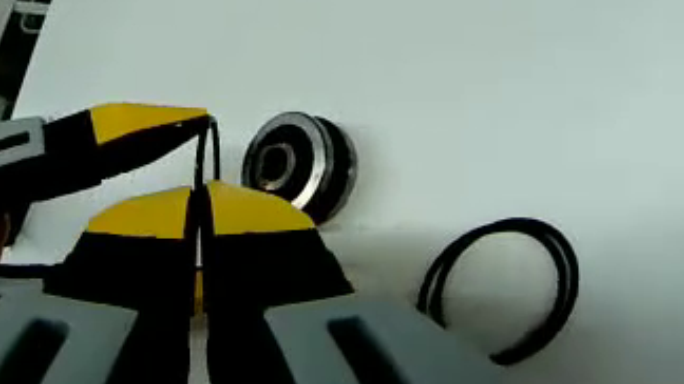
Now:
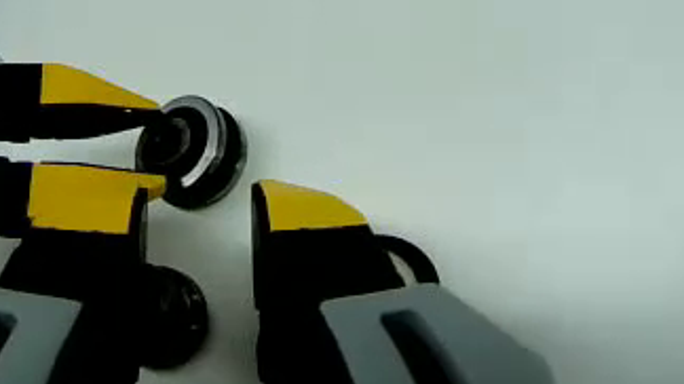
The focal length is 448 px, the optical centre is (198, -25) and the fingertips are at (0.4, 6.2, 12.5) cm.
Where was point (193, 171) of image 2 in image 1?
[304, 191]
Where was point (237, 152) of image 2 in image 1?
[346, 159]
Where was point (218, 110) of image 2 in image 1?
[317, 121]
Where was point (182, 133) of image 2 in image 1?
[287, 155]
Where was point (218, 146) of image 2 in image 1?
[326, 159]
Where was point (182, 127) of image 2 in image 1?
[286, 149]
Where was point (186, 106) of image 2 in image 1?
[284, 124]
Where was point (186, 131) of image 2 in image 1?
[290, 152]
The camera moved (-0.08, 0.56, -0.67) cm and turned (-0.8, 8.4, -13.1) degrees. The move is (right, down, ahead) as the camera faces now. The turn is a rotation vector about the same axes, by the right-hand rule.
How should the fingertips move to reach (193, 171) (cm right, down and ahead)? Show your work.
Match in image 1: (304, 191)
Lens distortion: too large to triangulate
Estimated depth ≈ 14.7 cm
Right of the camera ≈ -0.2 cm
Down from the camera ≈ 6.9 cm
From the fingertips = (right, down, depth) - fingertips = (-0.2, 6.9, 14.7) - (0.4, 6.2, 12.5) = (-0.6, 0.7, 2.2) cm
Between the fingers? no
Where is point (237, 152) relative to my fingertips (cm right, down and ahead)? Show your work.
Match in image 1: (346, 159)
Lens distortion: too large to triangulate
Estimated depth ≈ 15.5 cm
Right of the camera ≈ 1.4 cm
Down from the camera ≈ 6.5 cm
From the fingertips = (right, down, depth) - fingertips = (1.4, 6.5, 15.5) - (0.4, 6.2, 12.5) = (1.0, 0.3, 3.0) cm
Between the fingers? no
